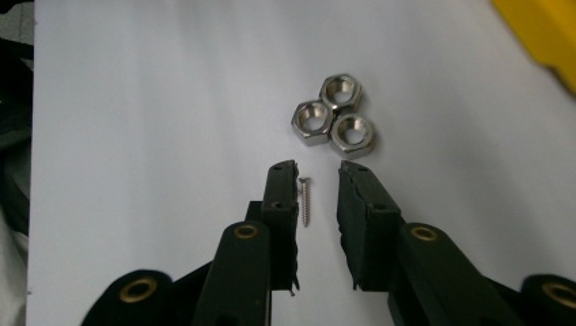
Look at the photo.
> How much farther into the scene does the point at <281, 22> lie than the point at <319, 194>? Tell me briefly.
Roughly 43 mm.
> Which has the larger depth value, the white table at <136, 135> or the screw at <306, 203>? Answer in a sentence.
The white table is more distant.
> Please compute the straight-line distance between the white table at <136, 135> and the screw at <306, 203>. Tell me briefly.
Somewhere around 113 mm.
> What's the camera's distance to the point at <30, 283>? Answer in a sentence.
Its depth is about 157 mm.
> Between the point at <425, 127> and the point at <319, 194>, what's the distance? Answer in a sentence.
I get 66 mm.
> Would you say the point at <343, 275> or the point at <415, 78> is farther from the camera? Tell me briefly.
Probably the point at <415, 78>.
